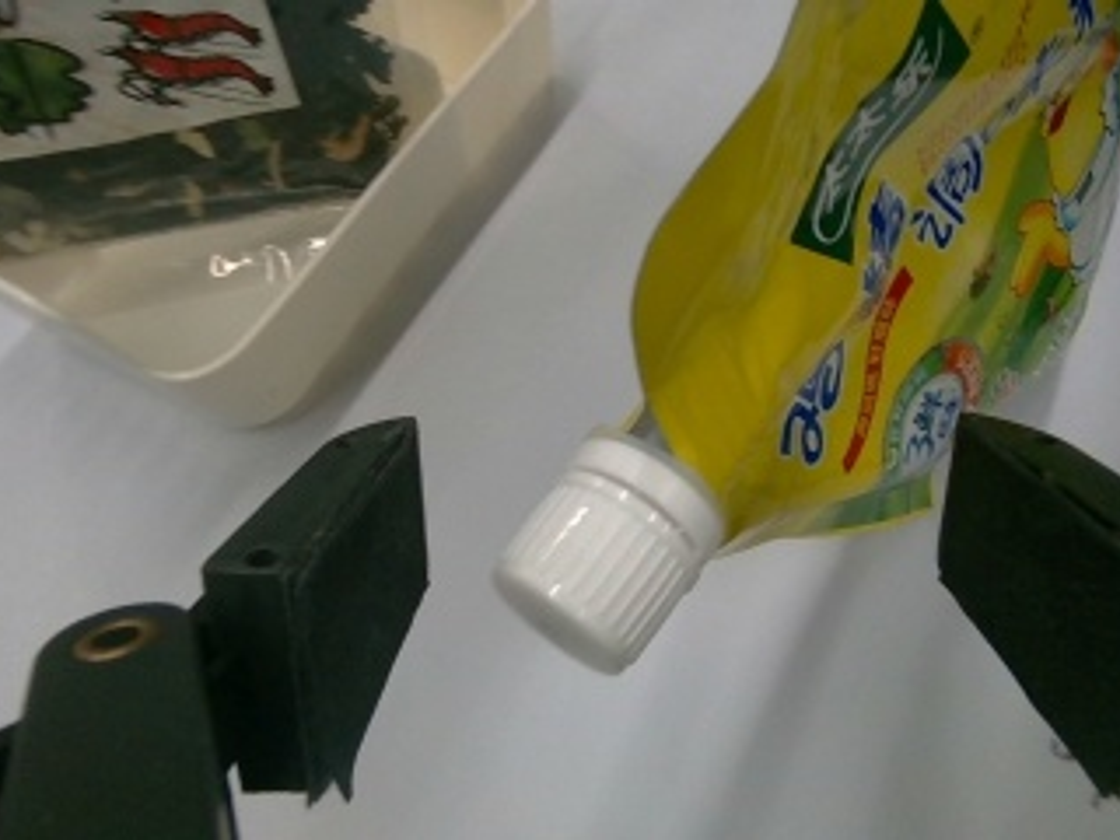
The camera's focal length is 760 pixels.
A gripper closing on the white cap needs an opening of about 1.8 centimeters.
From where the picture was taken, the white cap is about 8.3 centimeters away.
